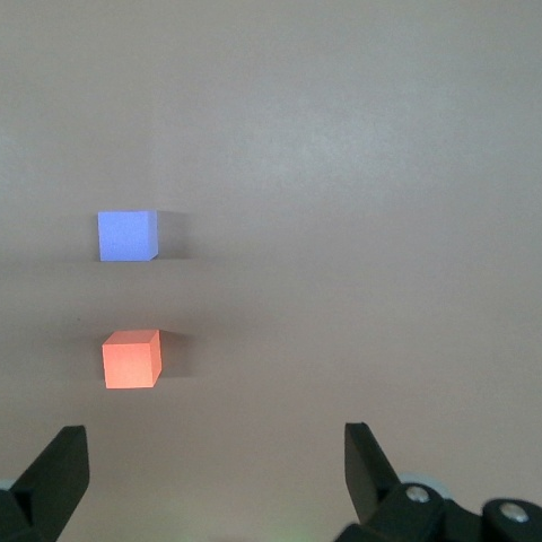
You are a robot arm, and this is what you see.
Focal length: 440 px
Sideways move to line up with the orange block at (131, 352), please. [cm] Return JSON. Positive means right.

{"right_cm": -13.0}

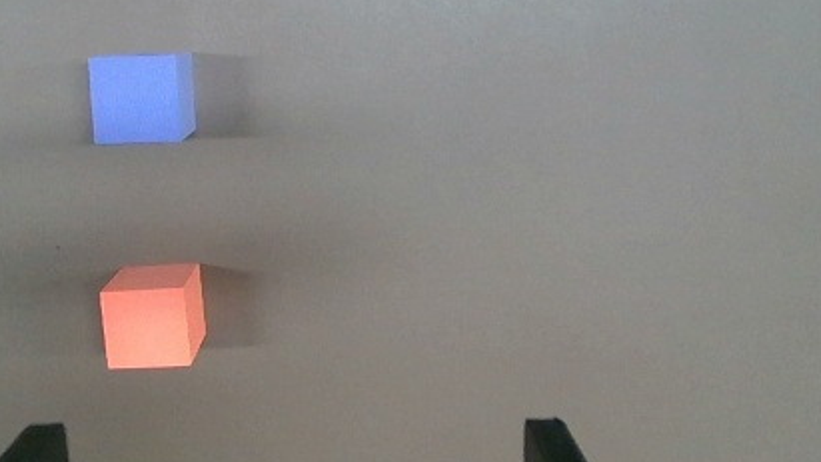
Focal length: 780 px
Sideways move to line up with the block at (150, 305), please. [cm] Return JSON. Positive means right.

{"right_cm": -12.8}

